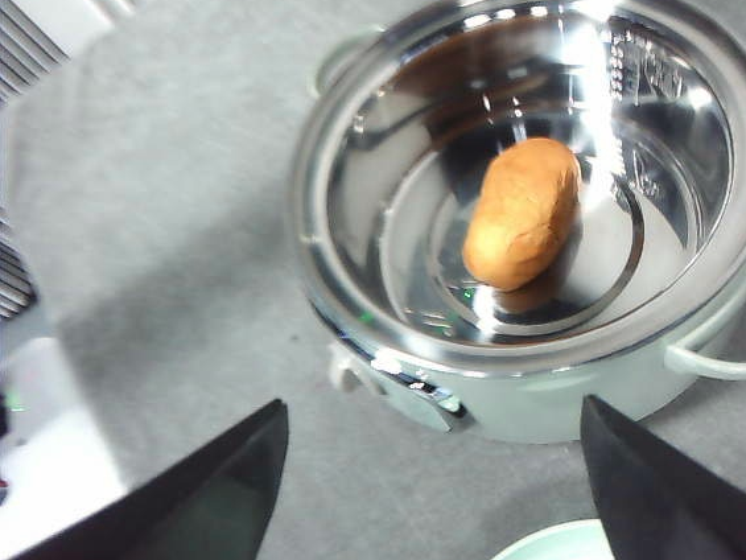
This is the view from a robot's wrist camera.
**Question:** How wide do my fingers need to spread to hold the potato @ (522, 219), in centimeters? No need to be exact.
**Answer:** 5

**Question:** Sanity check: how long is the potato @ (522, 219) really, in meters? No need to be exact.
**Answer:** 0.09

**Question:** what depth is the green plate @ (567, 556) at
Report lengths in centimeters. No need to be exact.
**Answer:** 31

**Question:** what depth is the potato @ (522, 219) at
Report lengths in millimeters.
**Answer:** 311

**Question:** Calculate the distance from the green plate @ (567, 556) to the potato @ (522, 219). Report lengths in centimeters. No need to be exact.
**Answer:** 18

